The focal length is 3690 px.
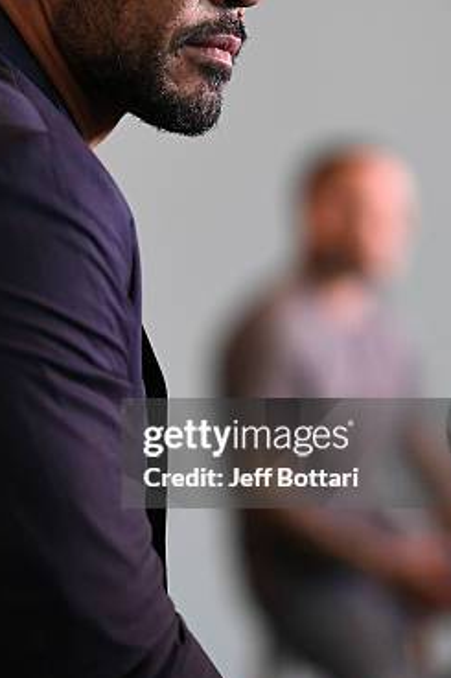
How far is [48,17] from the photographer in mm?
2329

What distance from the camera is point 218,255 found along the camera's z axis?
8706 mm

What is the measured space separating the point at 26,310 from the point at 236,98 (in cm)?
674

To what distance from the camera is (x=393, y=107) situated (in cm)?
860

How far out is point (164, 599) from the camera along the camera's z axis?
6.64ft

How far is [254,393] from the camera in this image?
21.8ft

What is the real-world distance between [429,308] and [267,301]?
5.15ft

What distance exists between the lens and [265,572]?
645 centimetres

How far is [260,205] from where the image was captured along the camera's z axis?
28.4ft

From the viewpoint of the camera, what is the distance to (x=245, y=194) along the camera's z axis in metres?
8.67

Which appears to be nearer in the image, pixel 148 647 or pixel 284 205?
pixel 148 647

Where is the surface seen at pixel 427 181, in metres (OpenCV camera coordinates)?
(0.47, -0.36, 8.46)

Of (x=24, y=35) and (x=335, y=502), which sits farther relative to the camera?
(x=335, y=502)

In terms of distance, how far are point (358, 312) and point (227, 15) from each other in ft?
15.5

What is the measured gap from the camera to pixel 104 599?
6.34ft

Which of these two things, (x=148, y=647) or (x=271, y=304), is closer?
(x=148, y=647)

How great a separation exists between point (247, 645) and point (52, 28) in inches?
244

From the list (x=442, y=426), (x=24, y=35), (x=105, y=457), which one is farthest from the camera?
(x=442, y=426)

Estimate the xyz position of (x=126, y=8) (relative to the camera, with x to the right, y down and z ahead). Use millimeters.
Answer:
(-62, -206, 2299)

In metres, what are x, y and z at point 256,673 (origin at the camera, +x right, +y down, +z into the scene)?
(0.07, 0.72, 7.97)

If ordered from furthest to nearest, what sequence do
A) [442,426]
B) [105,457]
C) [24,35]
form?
[442,426] → [24,35] → [105,457]

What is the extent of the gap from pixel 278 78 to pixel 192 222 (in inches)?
15.7

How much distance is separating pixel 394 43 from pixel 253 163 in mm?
436
